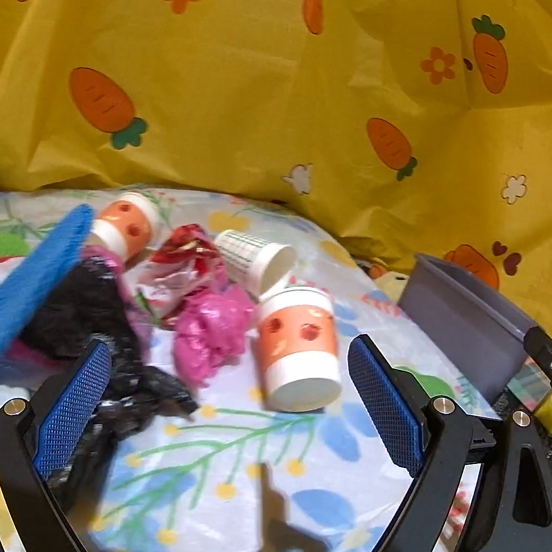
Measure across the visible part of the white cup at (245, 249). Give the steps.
Real size ≈ 8.2 cm
Edges: (224, 232), (281, 279)
Size in pixels = √((281 − 224)² + (279 − 232)²) = 74 px
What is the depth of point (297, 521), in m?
0.139
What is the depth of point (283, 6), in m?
0.331
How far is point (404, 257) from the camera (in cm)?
69.3
